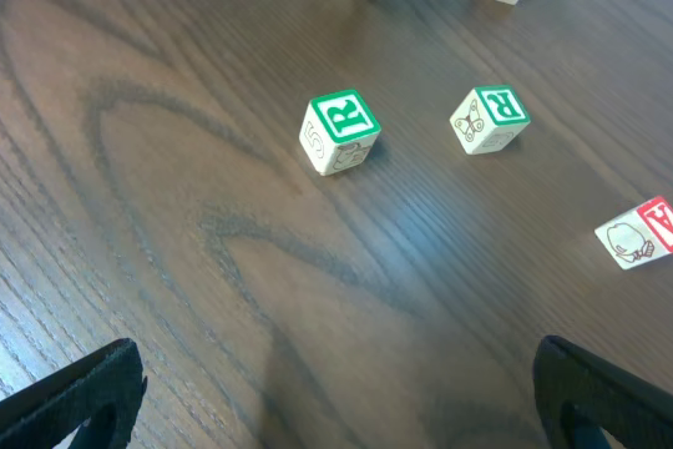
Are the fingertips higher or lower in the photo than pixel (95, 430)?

In the photo, the fingertips appear higher than pixel (95, 430).

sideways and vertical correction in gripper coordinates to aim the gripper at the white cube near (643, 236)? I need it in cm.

In the tool frame, pointing the fingers straight at the white cube near (643, 236) calls for a shift of 18.0 centimeters to the right and 3.3 centimeters down.

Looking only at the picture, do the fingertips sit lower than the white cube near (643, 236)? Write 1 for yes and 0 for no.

1.

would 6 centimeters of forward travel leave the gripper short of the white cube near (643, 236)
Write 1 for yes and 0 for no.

1

